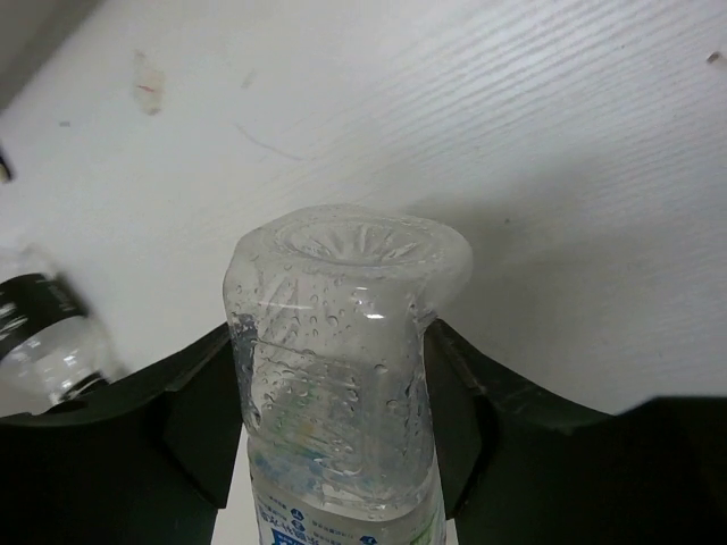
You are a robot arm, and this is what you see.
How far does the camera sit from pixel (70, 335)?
Around 31.5 cm
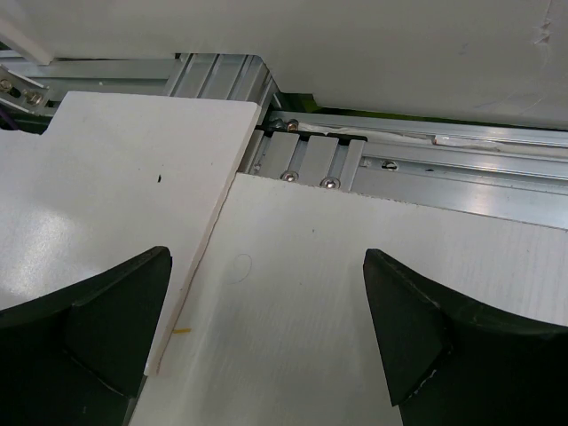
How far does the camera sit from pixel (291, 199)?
Around 21.3 cm
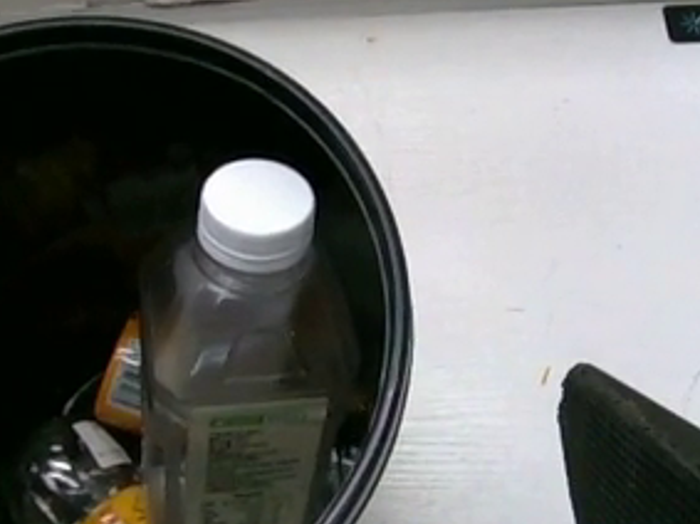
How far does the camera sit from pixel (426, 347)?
Around 58.2 cm
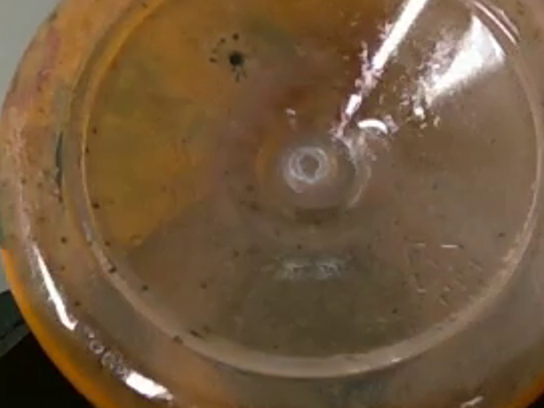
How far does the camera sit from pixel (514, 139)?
Around 8.2 cm
